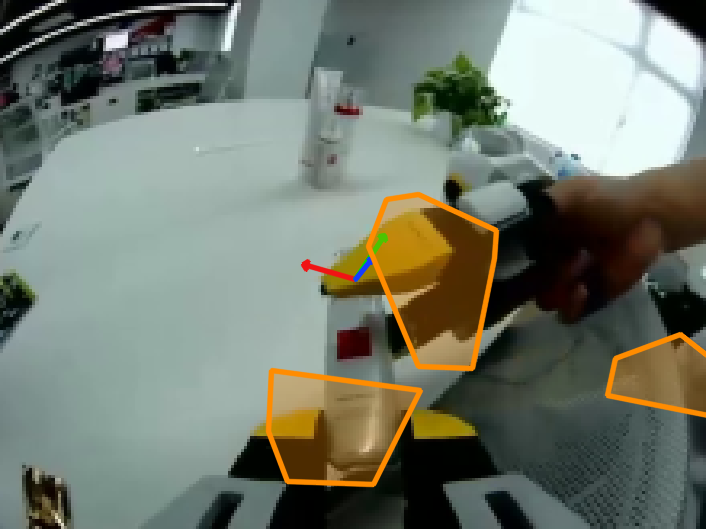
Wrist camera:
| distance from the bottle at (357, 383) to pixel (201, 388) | 13.9 centimetres. |
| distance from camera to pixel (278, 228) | 34.2 centimetres. |
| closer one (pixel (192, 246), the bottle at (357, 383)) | The bottle at (357, 383). |
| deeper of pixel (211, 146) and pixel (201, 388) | Pixel (211, 146). |
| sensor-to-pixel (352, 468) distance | 8.3 centimetres. |
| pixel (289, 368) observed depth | 20.8 centimetres. |
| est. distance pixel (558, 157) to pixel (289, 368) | 166.3 centimetres. |
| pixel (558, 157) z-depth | 120.2 centimetres. |
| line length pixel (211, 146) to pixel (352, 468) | 61.8 centimetres. |
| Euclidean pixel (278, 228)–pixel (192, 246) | 10.6 centimetres. |
